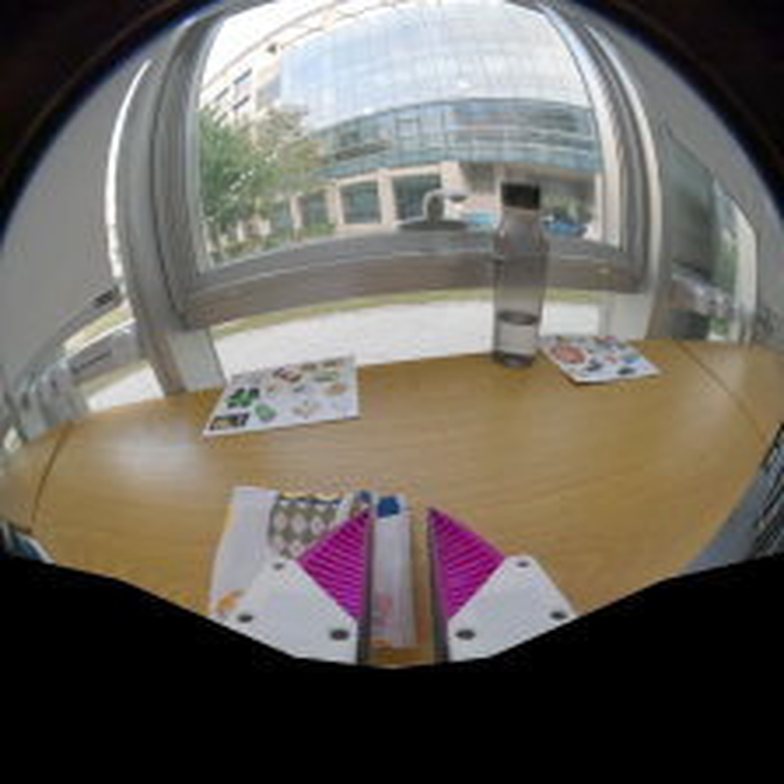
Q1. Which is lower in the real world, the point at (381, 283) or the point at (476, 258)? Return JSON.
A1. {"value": "point at (381, 283)"}

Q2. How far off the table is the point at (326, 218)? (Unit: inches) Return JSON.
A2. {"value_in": 8.4}

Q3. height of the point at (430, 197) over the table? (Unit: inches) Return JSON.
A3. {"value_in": 9.1}

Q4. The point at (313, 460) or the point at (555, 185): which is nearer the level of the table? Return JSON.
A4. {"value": "point at (313, 460)"}

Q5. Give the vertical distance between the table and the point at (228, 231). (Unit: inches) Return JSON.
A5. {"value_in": 9.2}

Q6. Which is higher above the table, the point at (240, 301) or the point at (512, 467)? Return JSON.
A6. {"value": "point at (240, 301)"}

